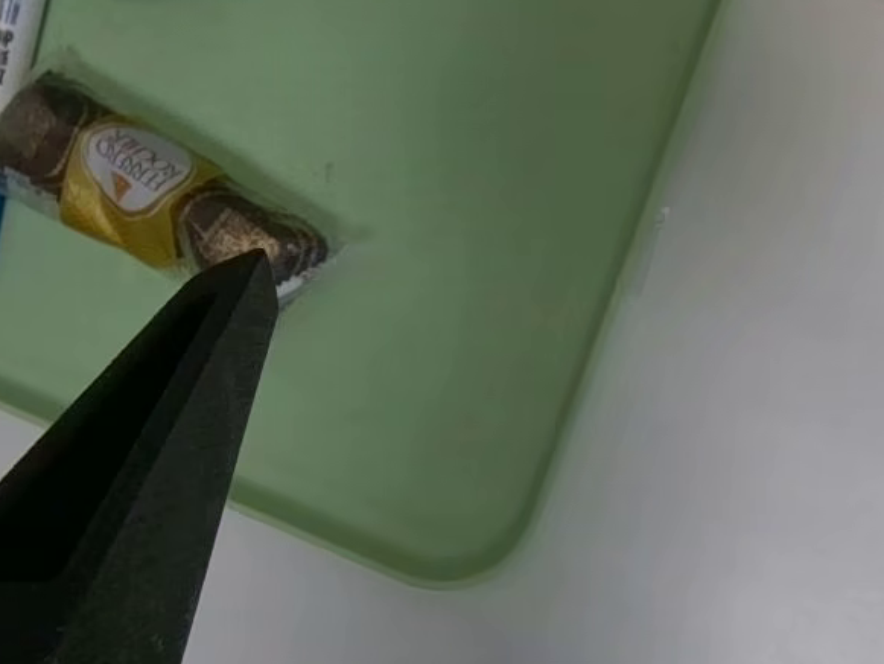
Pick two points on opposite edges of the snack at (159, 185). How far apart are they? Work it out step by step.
True size ≈ 3.8 cm
Opposite edges: (129, 254), (178, 145)
Size in pixels = sqrt((178 - 129)^2 + (254 - 145)^2) = 120 px
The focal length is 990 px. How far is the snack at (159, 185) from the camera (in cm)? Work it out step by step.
Distance from the camera = focal length * true size / size in pixels = 990 * 3.8 / 120 = 31.4 cm
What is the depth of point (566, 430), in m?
0.32
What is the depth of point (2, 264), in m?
0.35
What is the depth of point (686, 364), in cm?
31.6
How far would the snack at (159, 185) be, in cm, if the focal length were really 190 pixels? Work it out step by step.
Distance from the camera = focal length * true size / size in pixels = 190 * 3.8 / 120 = 6.0 cm
